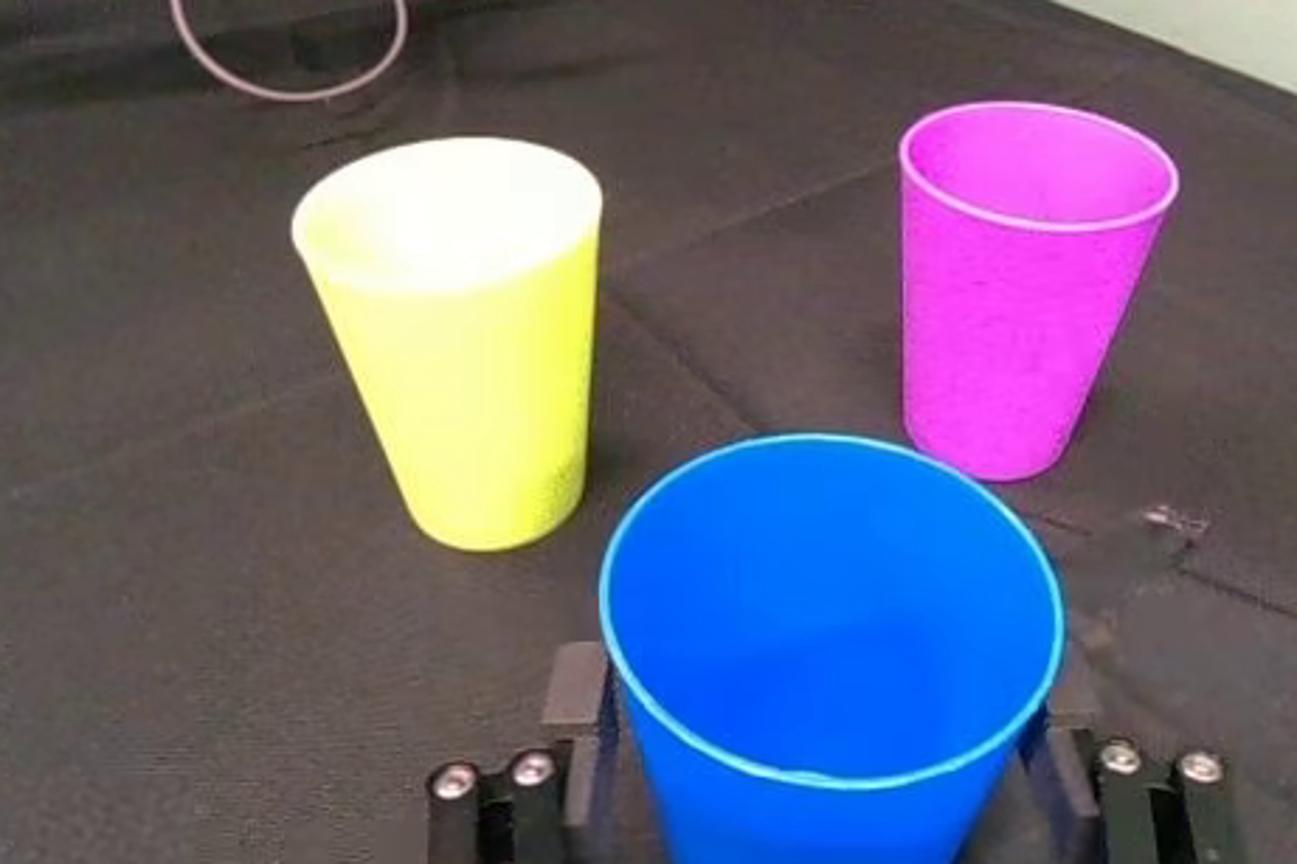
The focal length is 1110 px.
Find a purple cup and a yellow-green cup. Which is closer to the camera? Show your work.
Purple cup: pixel (1000, 167), depth: about 29.1 cm
Yellow-green cup: pixel (448, 251), depth: about 26.4 cm
Compare the depths: 26.4 < 29.1
Answer: yellow-green cup
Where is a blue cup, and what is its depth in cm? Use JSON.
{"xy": [837, 623], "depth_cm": 19.6}
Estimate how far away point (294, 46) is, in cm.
51.0
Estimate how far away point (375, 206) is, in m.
0.249
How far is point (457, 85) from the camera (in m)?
0.479
